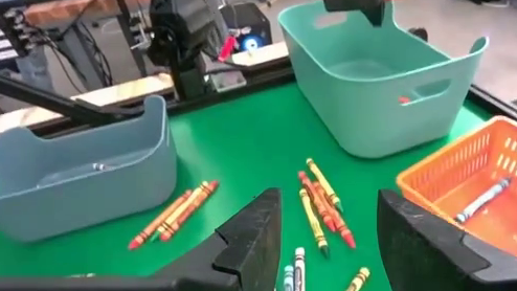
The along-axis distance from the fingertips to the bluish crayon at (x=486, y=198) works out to 20.3 cm.
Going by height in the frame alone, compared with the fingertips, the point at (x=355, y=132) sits higher.
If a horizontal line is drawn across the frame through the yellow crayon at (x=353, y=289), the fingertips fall above it.
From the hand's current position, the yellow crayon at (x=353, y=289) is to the right.
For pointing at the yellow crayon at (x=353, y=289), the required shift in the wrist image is down.
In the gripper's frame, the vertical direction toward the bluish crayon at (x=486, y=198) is down.
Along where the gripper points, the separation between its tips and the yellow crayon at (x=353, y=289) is 12.9 cm.
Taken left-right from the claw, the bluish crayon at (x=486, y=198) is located 17.1 cm to the right.
